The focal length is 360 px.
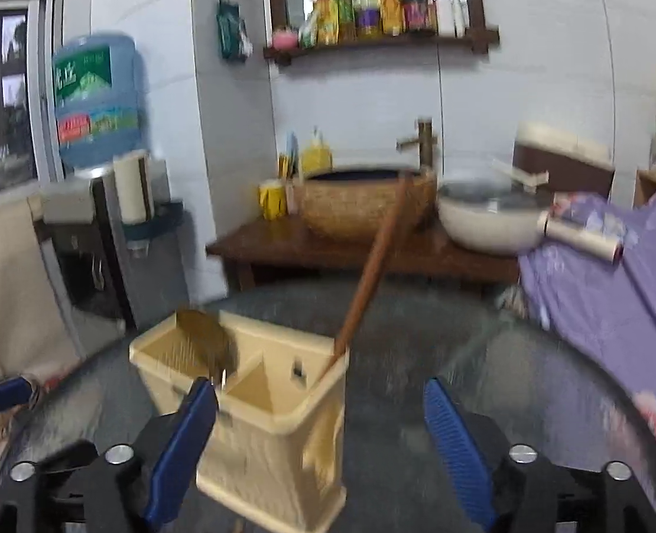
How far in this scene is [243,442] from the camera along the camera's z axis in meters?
0.186

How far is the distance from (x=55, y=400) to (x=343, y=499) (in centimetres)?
41.6

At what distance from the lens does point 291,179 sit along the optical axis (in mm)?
1185

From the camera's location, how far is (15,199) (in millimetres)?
788

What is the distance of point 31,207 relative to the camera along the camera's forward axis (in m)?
0.837

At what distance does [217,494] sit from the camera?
266mm

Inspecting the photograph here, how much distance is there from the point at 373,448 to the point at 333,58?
3.821 feet

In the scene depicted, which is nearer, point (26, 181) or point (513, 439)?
point (513, 439)

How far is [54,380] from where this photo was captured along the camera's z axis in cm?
56.6

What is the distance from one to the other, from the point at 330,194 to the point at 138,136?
2.014 feet

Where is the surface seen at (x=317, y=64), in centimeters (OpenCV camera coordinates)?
(-3.1, -69.1, 111.0)

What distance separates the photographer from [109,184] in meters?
0.789

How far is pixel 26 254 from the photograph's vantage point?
83.4 centimetres

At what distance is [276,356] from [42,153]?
1170 mm

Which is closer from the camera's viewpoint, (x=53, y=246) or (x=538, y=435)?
(x=538, y=435)

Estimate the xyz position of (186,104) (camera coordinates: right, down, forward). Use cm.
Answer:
(-38.8, -45.3, 88.6)

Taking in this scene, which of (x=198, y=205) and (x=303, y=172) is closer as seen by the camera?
(x=198, y=205)

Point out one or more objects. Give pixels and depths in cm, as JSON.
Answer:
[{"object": "spoon", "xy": [203, 340], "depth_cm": 25.8}, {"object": "basket", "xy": [260, 418], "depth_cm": 16.8}]
